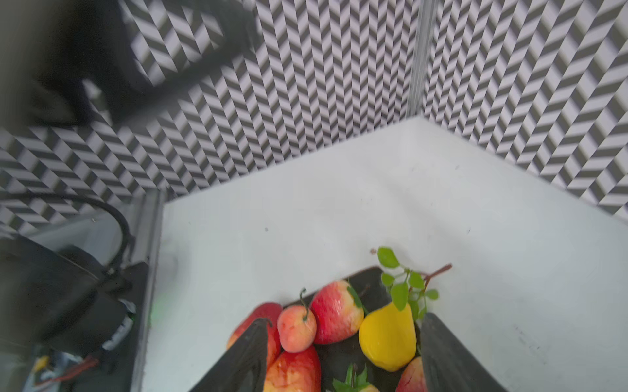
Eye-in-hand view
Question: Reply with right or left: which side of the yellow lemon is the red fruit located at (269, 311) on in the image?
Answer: left

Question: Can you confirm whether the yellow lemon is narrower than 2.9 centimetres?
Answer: no

